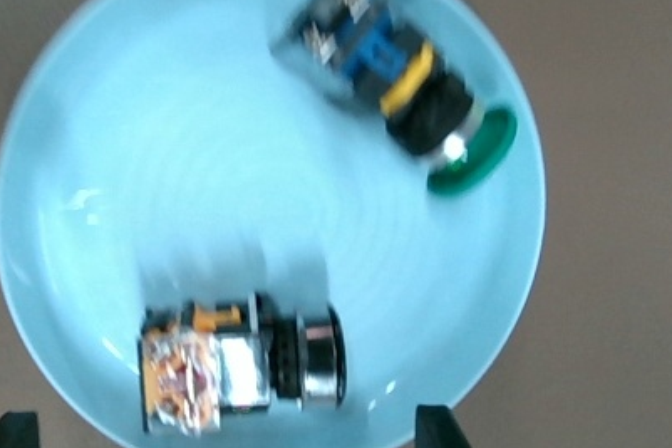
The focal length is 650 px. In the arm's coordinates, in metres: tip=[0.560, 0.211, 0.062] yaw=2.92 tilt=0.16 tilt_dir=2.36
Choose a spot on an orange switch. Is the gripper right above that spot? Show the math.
Orange switch: pixel (233, 366)
Spot straight below the gripper: (221, 350)
Error right in the picture ≈ 0.004 m
Error up in the picture ≈ -0.005 m
Picture right, in the arm's axes = (cos(yaw), sin(yaw)) = (cos(2.92), sin(2.92)) = (-0.976, 0.220)
Picture up, in the arm's axes = (-sin(yaw), cos(yaw)) = (-0.220, -0.976)
Move = error right * picture right + error up * picture up = 0.004 * (-0.976, 0.220) + (-0.005) * (-0.220, -0.976) = (-0.003, 0.006) m
Target = tip + move = (0.560, 0.211) + (-0.003, 0.006) = (0.557, 0.217) m
Length of the move = sqrt((-0.003)^2 + 0.006^2) = 0.007 m
Lined up (within 0.02 m)? 0.007 < 0.02, so yes
